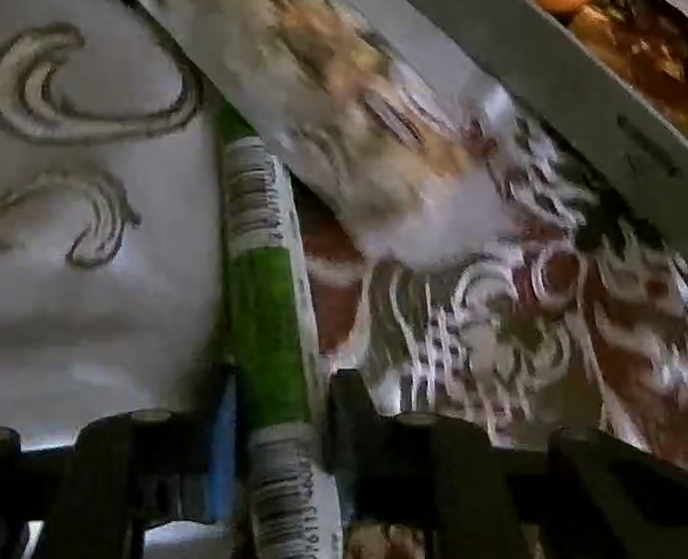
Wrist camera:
**How far are pixel 678,3 and pixel 454,61 from each other?
[a] 8.9 cm
[b] 5.5 cm**
a

**Q: distance between pixel 228,15 and pixel 631,243?
[a] 23.0 cm
[b] 13.7 cm
[c] 38.7 cm**
b

**is pixel 631,243 further away than 10 cm from cam
[a] Yes
[b] No**
a

**How much distance separates the camera from pixel 343,93?
[a] 17.3 cm
[b] 28.2 cm**
a

**Is pixel 55,186 more remote from the camera than pixel 454,61?
[a] Yes
[b] No**
b

**What distance separates pixel 228,15 from the camera?
[a] 8.8 cm
[b] 17.7 cm
[c] 2.2 cm
[d] 4.3 cm**
b

